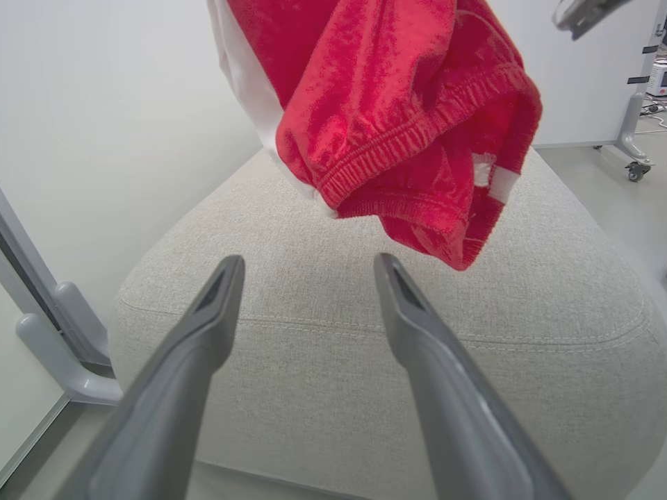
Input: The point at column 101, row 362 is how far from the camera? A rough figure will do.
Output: 63 cm
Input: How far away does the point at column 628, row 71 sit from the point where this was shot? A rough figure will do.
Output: 114 cm
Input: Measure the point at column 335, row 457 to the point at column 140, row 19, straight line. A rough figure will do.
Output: 92 cm
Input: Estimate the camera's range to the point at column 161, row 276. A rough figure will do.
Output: 37 cm
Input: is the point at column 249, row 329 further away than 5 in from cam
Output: yes
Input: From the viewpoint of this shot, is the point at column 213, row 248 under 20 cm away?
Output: no
